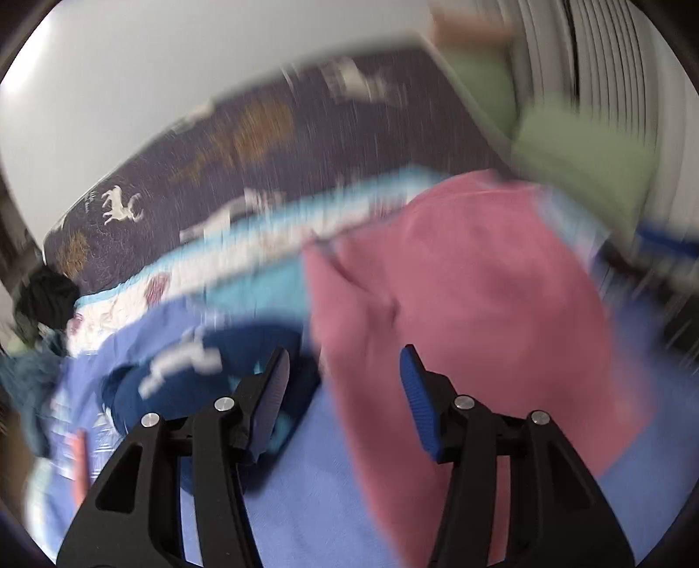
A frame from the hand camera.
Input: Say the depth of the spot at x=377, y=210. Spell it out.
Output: fifty-five centimetres
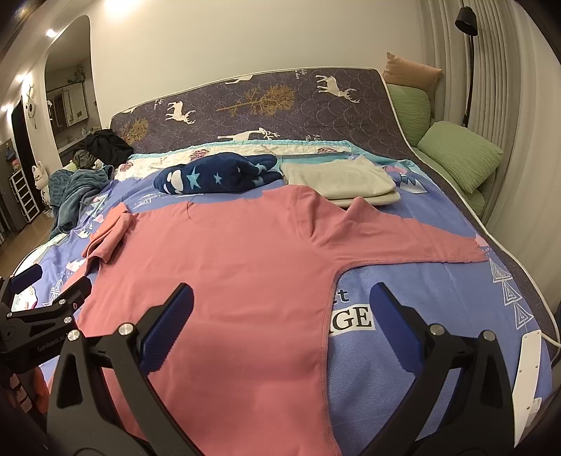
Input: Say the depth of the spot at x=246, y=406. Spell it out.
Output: fourteen centimetres
